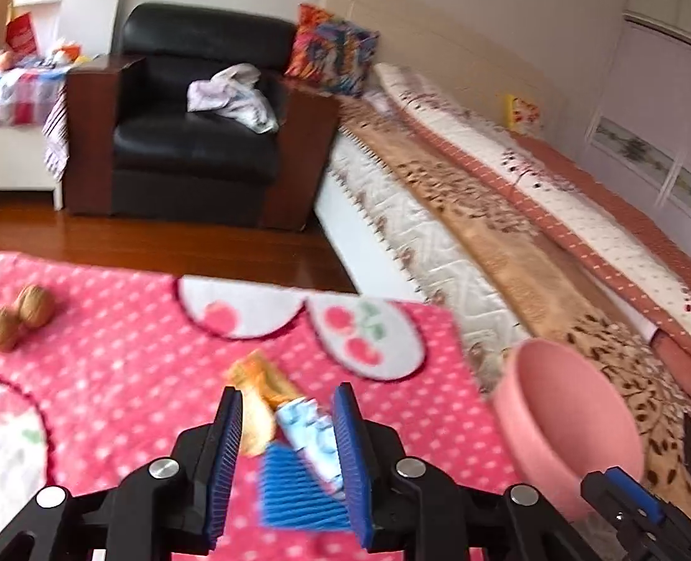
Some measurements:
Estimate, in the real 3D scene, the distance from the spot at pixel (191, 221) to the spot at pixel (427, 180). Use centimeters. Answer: 83.6 cm
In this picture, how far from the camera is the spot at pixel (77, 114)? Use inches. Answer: 35.4 in
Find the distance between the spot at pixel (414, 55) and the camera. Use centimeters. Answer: 171.0 cm
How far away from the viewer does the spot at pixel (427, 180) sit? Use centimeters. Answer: 90.0 cm
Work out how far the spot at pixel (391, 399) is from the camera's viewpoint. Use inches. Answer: 12.6 in
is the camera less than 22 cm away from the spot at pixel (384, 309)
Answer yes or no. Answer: no
